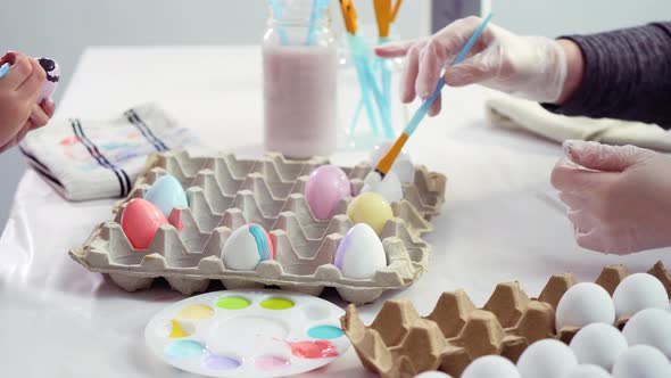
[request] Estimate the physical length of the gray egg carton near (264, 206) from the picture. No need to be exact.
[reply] 0.3 meters
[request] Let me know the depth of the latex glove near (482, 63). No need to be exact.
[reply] 1.2 meters
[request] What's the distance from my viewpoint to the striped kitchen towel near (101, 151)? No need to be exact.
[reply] 1.3 meters
